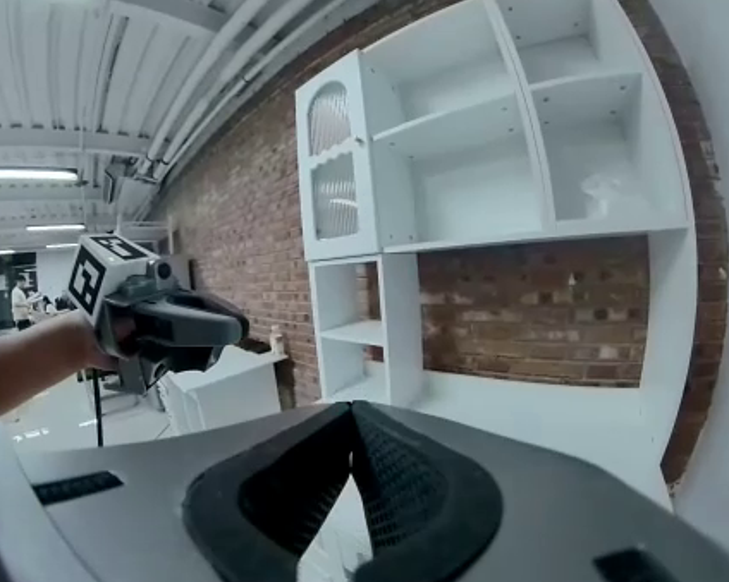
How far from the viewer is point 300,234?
4.436 ft

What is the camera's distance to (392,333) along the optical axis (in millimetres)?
756

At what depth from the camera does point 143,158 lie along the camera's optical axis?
2.069 metres

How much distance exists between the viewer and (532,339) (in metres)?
0.794

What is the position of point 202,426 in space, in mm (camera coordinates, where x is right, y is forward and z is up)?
(-821, 1114, -710)

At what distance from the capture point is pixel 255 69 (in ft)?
4.012

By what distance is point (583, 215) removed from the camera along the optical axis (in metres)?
0.602

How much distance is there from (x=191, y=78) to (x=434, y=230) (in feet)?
5.772

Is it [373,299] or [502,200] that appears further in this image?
[373,299]

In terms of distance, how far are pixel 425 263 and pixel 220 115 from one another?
2.083 metres

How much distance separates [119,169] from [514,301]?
13.562 feet

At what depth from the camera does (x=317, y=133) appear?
30.86 inches

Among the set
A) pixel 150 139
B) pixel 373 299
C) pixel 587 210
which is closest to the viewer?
pixel 587 210

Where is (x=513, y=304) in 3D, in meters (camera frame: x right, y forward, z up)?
(0.503, 0.819, -0.050)

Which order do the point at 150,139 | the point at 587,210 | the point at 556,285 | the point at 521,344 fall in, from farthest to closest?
the point at 150,139
the point at 521,344
the point at 556,285
the point at 587,210

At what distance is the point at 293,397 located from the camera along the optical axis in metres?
1.573

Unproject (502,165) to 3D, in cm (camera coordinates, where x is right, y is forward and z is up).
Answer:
(43.2, 70.2, 38.1)

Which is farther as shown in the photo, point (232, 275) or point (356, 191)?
point (232, 275)

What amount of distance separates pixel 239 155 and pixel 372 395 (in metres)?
1.803

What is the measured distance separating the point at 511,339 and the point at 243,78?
2077 mm

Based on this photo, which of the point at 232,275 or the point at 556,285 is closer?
the point at 556,285

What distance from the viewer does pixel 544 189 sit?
18.35 inches

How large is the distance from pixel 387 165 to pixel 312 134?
302 millimetres
